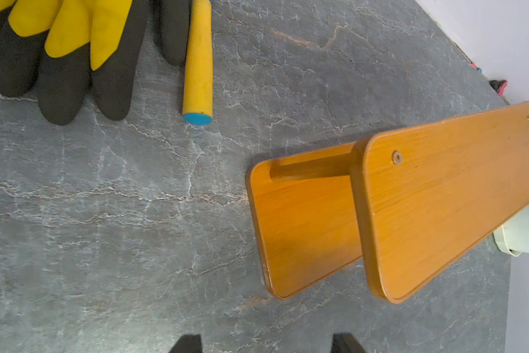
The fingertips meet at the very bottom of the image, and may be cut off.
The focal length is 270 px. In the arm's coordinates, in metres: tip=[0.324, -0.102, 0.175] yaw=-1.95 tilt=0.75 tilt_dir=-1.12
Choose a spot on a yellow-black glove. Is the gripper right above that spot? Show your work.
Yellow-black glove: at (61, 5)
Spot straight below the gripper: (162, 269)
Offset right in the picture ≈ -0.072 m
Offset up in the picture ≈ 0.174 m
Picture right, in the arm's axes = (cos(yaw), sin(yaw)) = (cos(-1.95), sin(-1.95)) = (-0.370, -0.929)
Picture up, in the arm's axes = (-sin(yaw), cos(yaw)) = (0.929, -0.370)
Move = offset right · picture right + offset up · picture up = -0.072 · (-0.370, -0.929) + 0.174 · (0.929, -0.370) = (0.188, 0.003) m
Target = tip + move = (0.324, -0.102) + (0.188, 0.003) = (0.512, -0.099) m
Length of the move = √(0.188² + 0.003²) = 0.188 m
Lined up (within 0.02 m)? 0.188 ≥ 0.02, so no
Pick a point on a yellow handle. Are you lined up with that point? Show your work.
Yellow handle: at (198, 79)
Spot straight below the gripper: (162, 269)
Offset right in the picture ≈ 0.022 m
Offset up in the picture ≈ 0.149 m
Picture right, in the arm's axes = (cos(yaw), sin(yaw)) = (cos(-1.95), sin(-1.95)) = (-0.370, -0.929)
Picture up, in the arm's axes = (-sin(yaw), cos(yaw)) = (0.929, -0.370)
Move = offset right · picture right + offset up · picture up = 0.022 · (-0.370, -0.929) + 0.149 · (0.929, -0.370) = (0.130, -0.076) m
Target = tip + move = (0.324, -0.102) + (0.130, -0.076) = (0.454, -0.178) m
Length of the move = √(0.130² + (-0.076)²) = 0.151 m
Lined up (within 0.02 m)? 0.151 ≥ 0.02, so no
